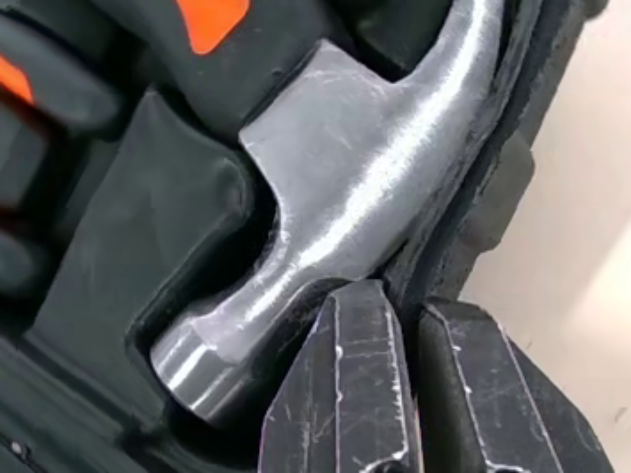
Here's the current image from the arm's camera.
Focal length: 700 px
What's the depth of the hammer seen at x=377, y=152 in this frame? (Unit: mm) 103 mm
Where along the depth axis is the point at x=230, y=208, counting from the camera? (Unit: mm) 115 mm
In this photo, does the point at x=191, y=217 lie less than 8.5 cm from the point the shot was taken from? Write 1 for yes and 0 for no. 0
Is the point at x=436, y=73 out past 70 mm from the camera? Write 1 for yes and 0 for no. 1
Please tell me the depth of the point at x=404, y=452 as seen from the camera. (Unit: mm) 62 mm
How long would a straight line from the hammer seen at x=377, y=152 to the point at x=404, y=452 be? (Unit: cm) 5.2 cm
